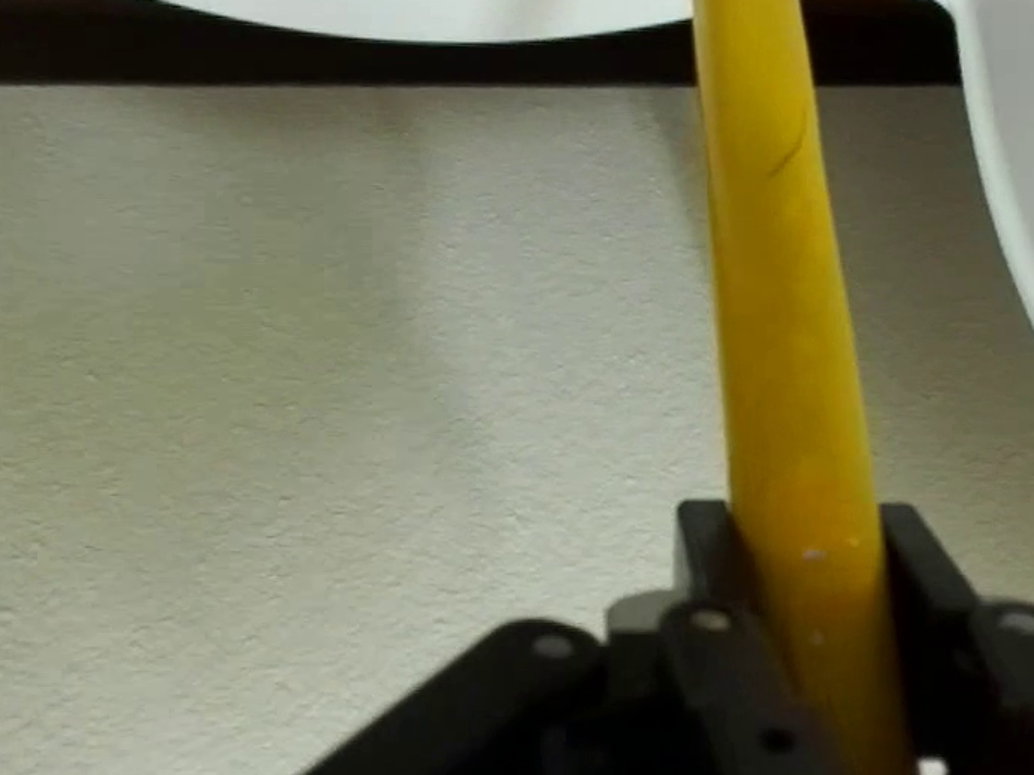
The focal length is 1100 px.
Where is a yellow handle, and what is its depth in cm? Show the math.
Pixel: (786, 351)
Endpoints: (720, 368), (853, 349)
Span in the image = √((853 − 720)² + (368 − 349)²) = 134 px
Physical span ≈ 2.0 cm
Depth = focal length × physical span / span in the image = 1100 × 2.0 / 134 = 16.4 cm
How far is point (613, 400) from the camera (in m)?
0.73
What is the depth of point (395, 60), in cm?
88.1
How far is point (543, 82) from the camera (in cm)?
88.4
